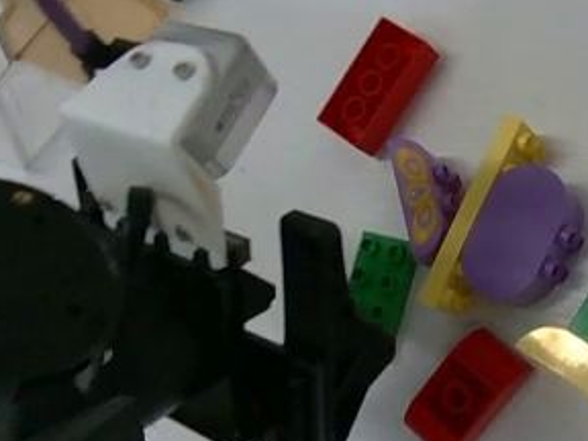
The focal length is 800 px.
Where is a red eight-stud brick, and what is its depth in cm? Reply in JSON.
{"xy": [378, 84], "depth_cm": 41.1}
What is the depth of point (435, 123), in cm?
41.8
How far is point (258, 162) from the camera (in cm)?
46.6
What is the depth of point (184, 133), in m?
0.249
